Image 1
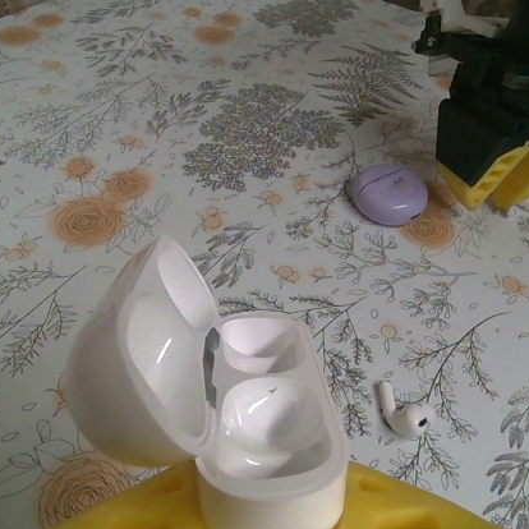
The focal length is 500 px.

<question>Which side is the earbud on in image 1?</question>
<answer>Right.</answer>
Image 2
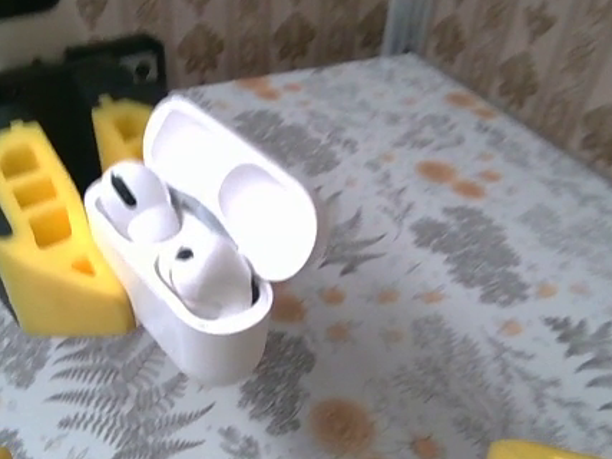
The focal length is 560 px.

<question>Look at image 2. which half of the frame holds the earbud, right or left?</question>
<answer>Left.</answer>
